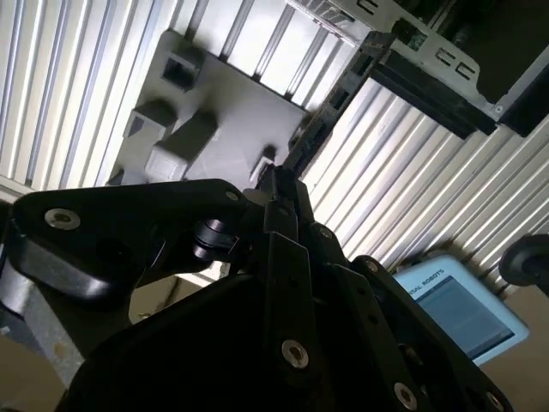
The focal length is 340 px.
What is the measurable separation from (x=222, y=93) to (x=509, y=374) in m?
2.04

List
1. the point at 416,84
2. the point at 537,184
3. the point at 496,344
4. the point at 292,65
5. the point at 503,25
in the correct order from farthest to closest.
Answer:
the point at 496,344, the point at 537,184, the point at 292,65, the point at 503,25, the point at 416,84

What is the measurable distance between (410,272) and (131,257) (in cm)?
41.8

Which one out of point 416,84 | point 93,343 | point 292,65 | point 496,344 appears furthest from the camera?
point 496,344

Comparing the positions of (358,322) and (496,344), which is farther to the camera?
(496,344)

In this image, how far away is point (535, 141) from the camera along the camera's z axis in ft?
1.24

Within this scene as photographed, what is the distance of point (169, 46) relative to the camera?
34.6cm

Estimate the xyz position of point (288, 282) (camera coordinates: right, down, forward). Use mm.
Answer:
(4, 19, 81)

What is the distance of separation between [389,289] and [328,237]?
0.03 m

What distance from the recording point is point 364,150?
0.39 m

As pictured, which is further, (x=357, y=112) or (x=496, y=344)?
(x=496, y=344)

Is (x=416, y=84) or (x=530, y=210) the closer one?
(x=416, y=84)

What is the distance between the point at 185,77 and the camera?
34.5 cm

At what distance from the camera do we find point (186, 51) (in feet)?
1.11

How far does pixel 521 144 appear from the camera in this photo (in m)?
0.38

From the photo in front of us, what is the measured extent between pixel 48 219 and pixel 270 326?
50mm

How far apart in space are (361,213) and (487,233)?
16.8 centimetres

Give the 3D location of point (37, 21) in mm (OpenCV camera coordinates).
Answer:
(-241, -188, 343)

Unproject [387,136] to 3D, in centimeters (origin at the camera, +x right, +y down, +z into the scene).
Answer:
(12.9, -7.8, 38.4)

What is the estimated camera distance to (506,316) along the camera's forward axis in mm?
460

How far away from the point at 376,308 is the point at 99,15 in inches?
15.39

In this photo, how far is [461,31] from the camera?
320mm

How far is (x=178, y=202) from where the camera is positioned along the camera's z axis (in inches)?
3.68
